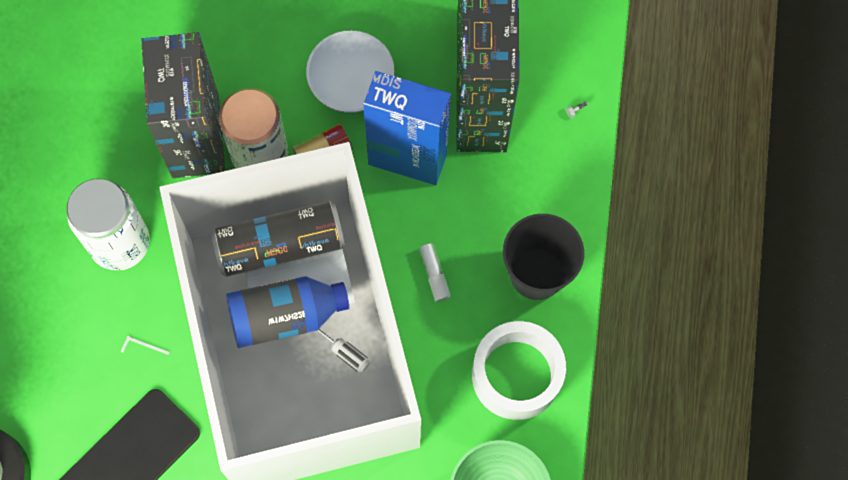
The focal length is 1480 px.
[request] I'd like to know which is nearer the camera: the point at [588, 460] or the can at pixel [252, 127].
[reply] The can at pixel [252, 127]
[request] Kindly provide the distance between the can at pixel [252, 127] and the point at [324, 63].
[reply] About 0.2 m
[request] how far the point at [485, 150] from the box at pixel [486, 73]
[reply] About 0.2 m
